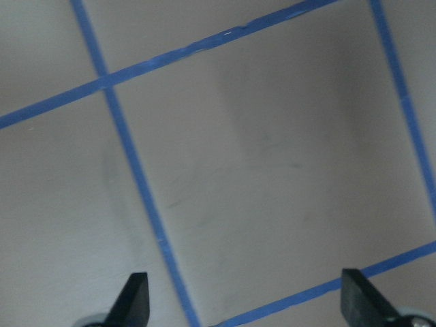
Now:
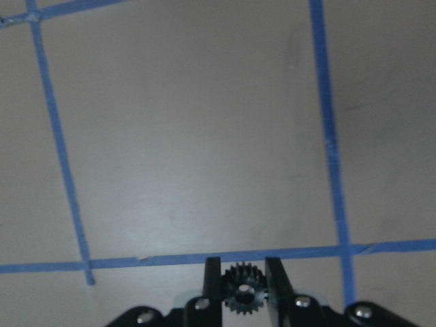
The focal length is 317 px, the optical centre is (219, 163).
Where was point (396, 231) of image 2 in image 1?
[238, 306]
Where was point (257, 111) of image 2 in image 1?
[89, 224]
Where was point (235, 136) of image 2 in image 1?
[74, 251]
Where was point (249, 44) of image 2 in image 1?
[69, 166]
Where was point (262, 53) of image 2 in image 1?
[83, 172]
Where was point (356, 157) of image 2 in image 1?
[187, 248]
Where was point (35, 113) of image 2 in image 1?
out of view
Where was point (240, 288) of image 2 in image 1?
out of view
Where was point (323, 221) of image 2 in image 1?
[174, 312]
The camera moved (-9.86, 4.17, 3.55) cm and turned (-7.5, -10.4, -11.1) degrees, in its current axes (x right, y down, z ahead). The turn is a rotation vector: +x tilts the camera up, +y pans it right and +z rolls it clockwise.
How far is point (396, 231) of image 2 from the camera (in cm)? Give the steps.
In image 1: (238, 306)
Lens distortion: small
Corrected for the turn = (238, 306) rotated by (7.5, 10.4, 11.1) degrees = (271, 267)
Parallax in x = 271 - 396 = -125 px
Pixels from centre = 271 - 219 = 52 px
Depth = (focal length * move right - pixels from centre * move ahead) / parallax = (317 * (-9.86) - 52 * 3.55) / (-125) = (-3125.62 - 184.6) / (-125) = -3310.22 / (-125) = 26.5 cm
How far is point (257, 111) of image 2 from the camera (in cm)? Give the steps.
In image 1: (89, 224)
Lens distortion: small
Corrected for the turn = (89, 224) rotated by (7.5, 10.4, 11.1) degrees = (148, 161)
Parallax in x = 148 - 257 = -109 px
Pixels from centre = 148 - 219 = -71 px
Depth = (focal length * move right - pixels from centre * move ahead) / parallax = (317 * (-9.86) - (-71) * 3.55) / (-109) = (-3125.62 - (-252.05)) / (-109) = -2873.57 / (-109) = 26.4 cm
